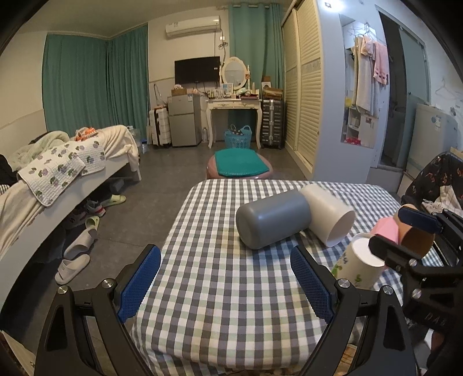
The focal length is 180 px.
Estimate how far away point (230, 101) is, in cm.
216.7
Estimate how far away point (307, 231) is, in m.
0.287
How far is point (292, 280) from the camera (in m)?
0.206
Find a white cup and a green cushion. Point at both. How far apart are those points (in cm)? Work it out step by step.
White cup: pixel (333, 218), depth ~ 22.1 cm
Green cushion: pixel (232, 162), depth ~ 69.4 cm
Offset across the image ~ 21.4 cm
Depth offset = 69.4 - 22.1 = 47.3 cm
Total distance = sqrt(offset across the image**2 + depth offset**2) = sqrt(21.4**2 + 47.3**2) = 51.9 cm
